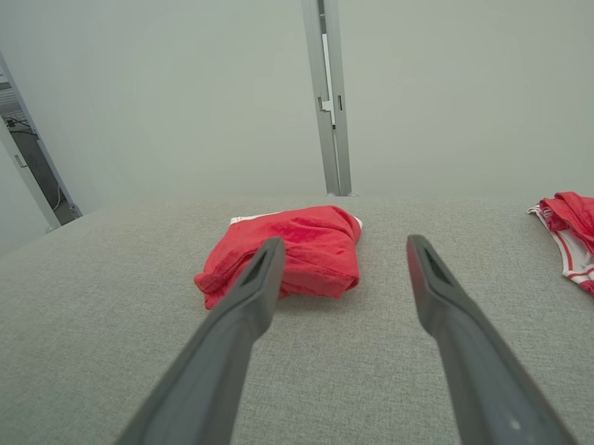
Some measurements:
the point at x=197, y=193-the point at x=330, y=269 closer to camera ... point at x=330, y=269
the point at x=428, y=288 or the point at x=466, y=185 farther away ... point at x=466, y=185
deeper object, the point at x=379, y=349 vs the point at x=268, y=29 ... point at x=268, y=29
